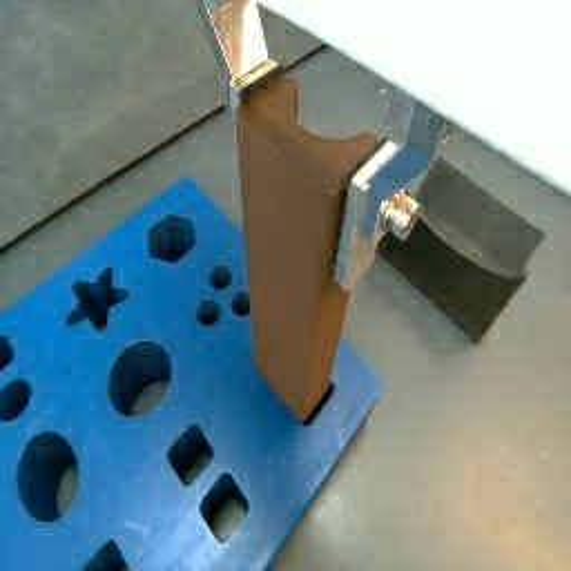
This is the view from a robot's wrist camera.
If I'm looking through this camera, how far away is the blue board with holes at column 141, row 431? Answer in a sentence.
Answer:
The blue board with holes at column 141, row 431 appears at a camera distance of 22 cm.
